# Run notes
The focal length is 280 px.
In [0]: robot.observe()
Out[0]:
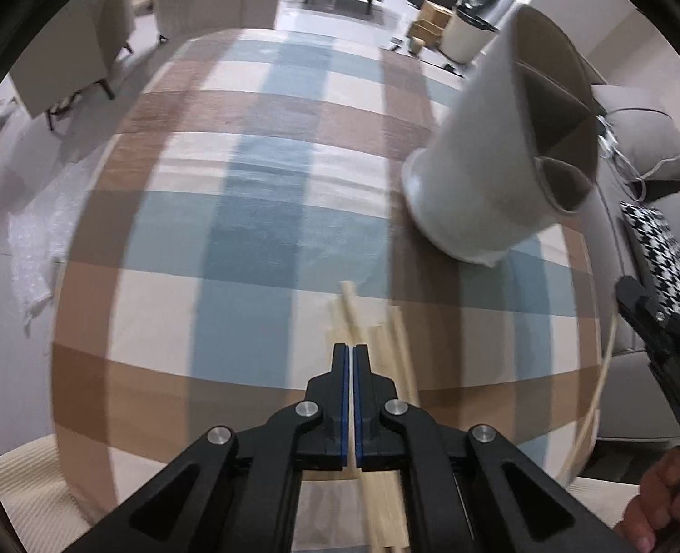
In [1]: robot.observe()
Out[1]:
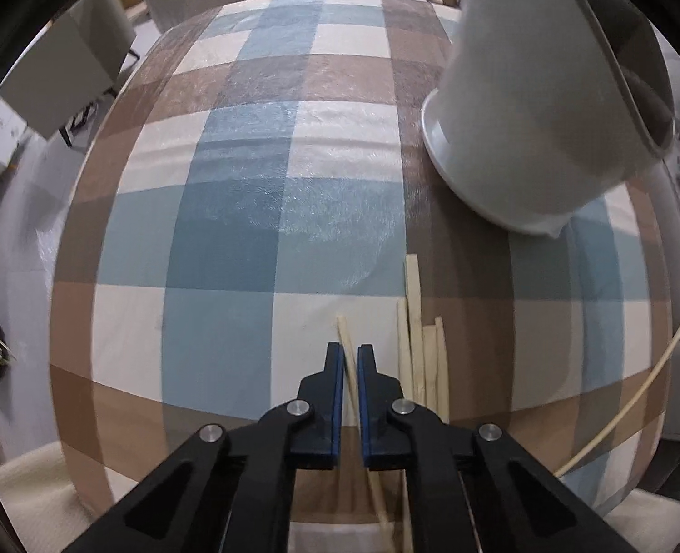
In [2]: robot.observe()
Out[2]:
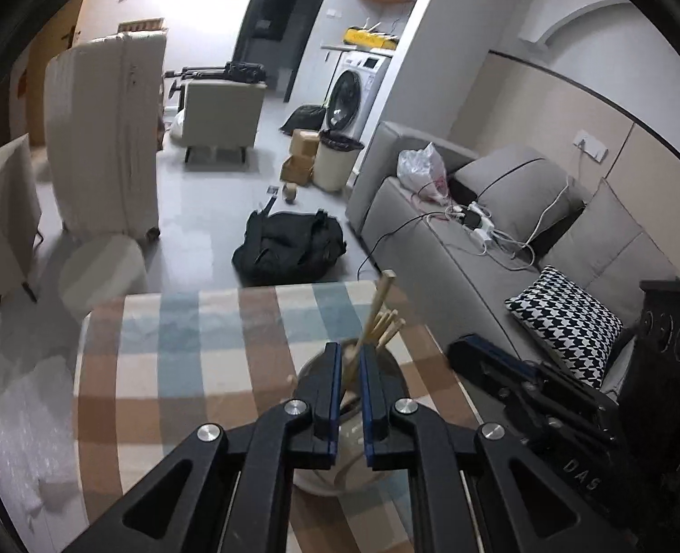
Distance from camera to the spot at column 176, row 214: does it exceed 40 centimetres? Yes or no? yes
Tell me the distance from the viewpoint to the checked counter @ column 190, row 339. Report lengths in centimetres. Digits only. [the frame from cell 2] 34.0
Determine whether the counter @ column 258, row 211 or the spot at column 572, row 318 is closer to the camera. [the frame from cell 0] counter @ column 258, row 211
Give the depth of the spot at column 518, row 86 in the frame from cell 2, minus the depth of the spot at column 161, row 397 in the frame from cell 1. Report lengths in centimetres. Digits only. 89.8
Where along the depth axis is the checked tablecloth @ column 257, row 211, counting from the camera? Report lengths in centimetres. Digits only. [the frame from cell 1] 13.5
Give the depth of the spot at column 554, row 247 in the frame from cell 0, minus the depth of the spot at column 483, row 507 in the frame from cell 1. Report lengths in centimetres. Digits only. 26.7
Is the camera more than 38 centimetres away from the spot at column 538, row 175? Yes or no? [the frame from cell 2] yes
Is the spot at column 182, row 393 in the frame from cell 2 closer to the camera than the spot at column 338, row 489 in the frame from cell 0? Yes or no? no
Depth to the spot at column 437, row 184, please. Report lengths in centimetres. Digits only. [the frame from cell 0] 20.8
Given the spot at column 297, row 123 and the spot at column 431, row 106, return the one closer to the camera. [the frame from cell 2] spot at column 431, row 106
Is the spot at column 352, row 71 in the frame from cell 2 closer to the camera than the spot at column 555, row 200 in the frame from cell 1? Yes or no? no
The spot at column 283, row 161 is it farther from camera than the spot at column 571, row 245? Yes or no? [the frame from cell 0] no
